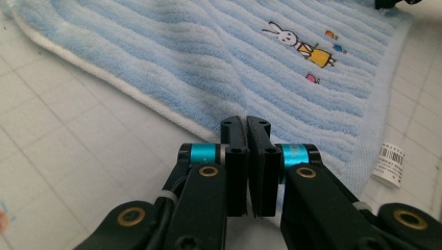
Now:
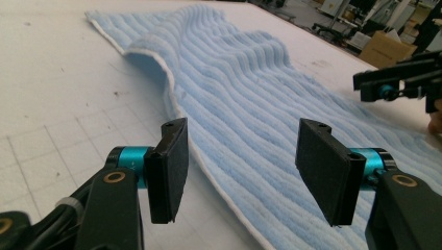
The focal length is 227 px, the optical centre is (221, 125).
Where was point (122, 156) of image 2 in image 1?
on the gripper
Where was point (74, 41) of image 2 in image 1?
out of view
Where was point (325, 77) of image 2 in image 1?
out of view
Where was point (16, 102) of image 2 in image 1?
out of view
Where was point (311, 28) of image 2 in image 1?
out of view
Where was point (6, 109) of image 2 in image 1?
out of view
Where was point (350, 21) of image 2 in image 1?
out of view
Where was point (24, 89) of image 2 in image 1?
out of view
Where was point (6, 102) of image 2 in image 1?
out of view
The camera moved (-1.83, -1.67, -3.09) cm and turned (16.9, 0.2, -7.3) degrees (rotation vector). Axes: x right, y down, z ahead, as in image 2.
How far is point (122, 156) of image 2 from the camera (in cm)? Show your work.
In image 1: it moves with the camera, so can't triangulate
Depth by eye ~ 7.8 cm
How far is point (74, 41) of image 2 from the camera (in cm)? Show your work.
In image 1: out of view, so can't triangulate
Depth by eye ~ 24.9 cm
